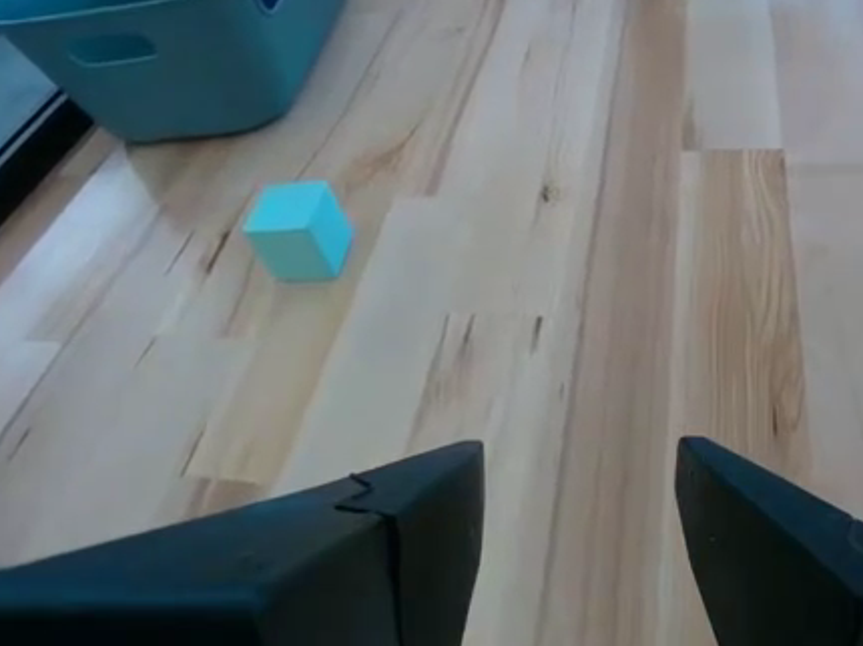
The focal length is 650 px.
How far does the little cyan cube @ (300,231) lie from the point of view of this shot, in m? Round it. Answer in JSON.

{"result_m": 0.26}

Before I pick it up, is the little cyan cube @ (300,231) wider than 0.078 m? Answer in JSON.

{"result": false}

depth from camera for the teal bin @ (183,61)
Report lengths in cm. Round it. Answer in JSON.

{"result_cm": 32}

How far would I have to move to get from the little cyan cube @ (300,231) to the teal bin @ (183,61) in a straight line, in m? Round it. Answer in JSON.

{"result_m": 0.14}

